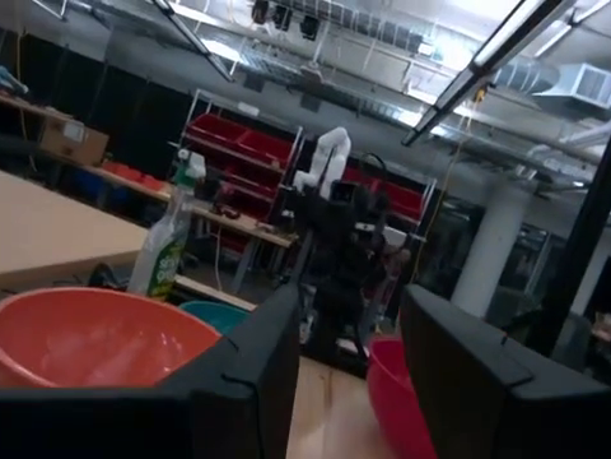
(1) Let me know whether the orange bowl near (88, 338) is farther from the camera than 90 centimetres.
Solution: No
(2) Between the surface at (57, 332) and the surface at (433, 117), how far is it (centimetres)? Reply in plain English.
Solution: The Euclidean distance from the surface at (433, 117) to the surface at (57, 332) measures 457.0 centimetres.
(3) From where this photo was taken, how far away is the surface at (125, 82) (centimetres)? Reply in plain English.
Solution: In camera coordinates, the surface at (125, 82) has a depth of 438.1 centimetres.
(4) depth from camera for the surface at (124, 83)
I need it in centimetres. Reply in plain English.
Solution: The surface at (124, 83) lies at roughly 437.9 centimetres from the camera.
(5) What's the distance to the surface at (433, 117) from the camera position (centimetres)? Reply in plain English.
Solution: The estimated depth of the surface at (433, 117) from the camera is 446.9 centimetres.
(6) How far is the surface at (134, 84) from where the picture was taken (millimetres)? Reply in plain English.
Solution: The surface at (134, 84) lies at roughly 4391 millimetres from the camera.
